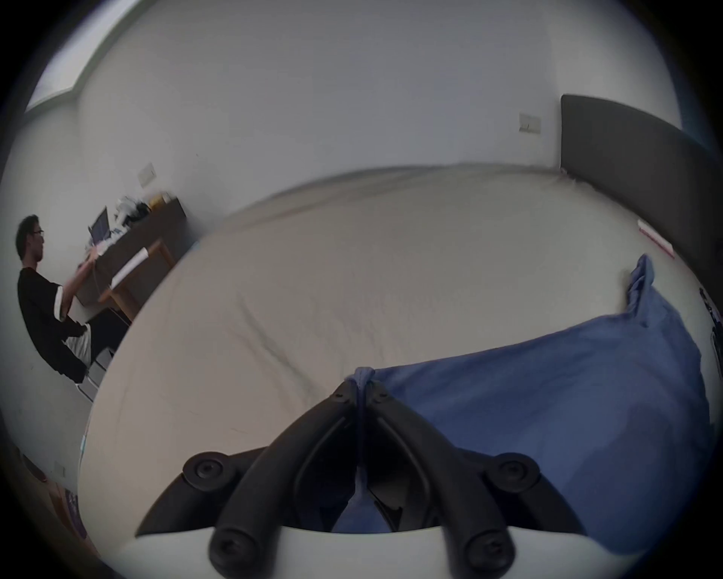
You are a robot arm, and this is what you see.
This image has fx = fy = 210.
1. Tell me how far into the scene the spot at pixel (491, 344) sits, measured from the camera. (Unit: millimeters) Leave out the unit.
215
2. Tell me how far into the scene the spot at pixel (506, 269) sits, measured from the camera. (Unit: millimeters) Leave out the unit.
296
3. Tell me how far into the scene the spot at pixel (490, 331) sits, measured from the camera. (Unit: millimeters) Leave out the unit.
227
4. Tell me how far into the scene the spot at pixel (262, 250) sits, measured from the camera. (Unit: millimeters) Leave out the unit.
505
5. Tell me how far into the scene the spot at pixel (498, 253) sits, measured from the camera. (Unit: millimeters) Leave out the unit.
328
6. Tell me how far into the scene the spot at pixel (467, 248) sits, measured from the camera. (Unit: millimeters) Leave out the unit.
353
7. How far away does the spot at pixel (504, 326) sit from the point where this was shot in millimeters? Leave out the unit.
227
8. Please give distance of the spot at pixel (491, 344) from the spot at pixel (262, 250). (Unit: millimeters) Leave out the unit.
527
